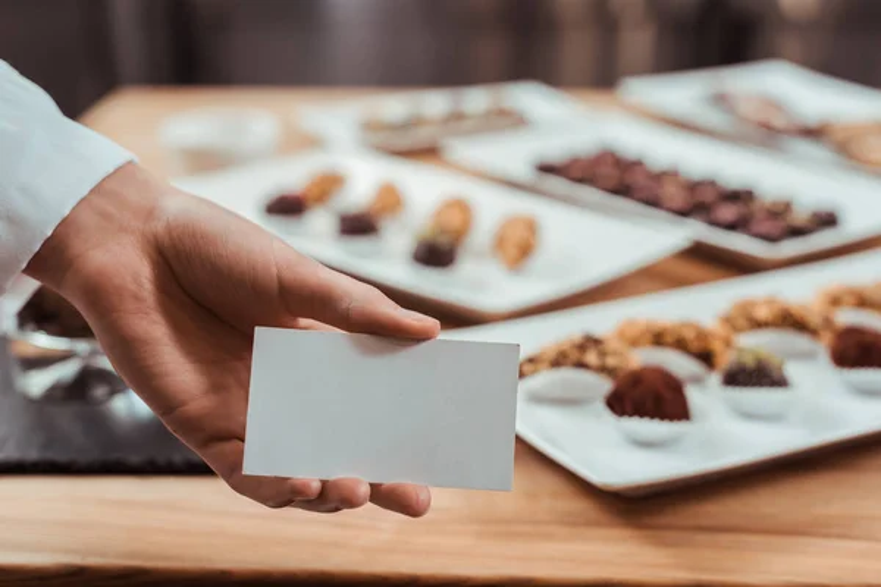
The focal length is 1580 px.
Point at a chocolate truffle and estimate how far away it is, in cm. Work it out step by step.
Location: (649, 395)
Opposite edges: (611, 391), (687, 401)
Size in pixels = sqrt((687 - 611)^2 + (401 - 391)^2) = 77 px
Real size ≈ 3.4 cm
Depth = focal length * real size / size in pixels = 1580 * 3.4 / 77 = 69.8 cm
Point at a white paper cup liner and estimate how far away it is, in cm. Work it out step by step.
Location: (651, 429)
Opposite edges: (615, 424), (687, 432)
Size in pixels = sqrt((687 - 615)^2 + (432 - 424)^2) = 72 px
Real size ≈ 3.1 cm
Depth = focal length * real size / size in pixels = 1580 * 3.1 / 72 = 68.0 cm
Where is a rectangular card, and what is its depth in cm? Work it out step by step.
Location: (382, 410)
Opposite edges: (250, 401), (514, 418)
Size in pixels = sqrt((514 - 250)^2 + (418 - 401)^2) = 265 px
Real size ≈ 9.7 cm
Depth = focal length * real size / size in pixels = 1580 * 9.7 / 265 = 57.8 cm
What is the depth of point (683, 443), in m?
0.686
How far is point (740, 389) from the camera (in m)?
0.708
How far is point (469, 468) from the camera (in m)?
0.577
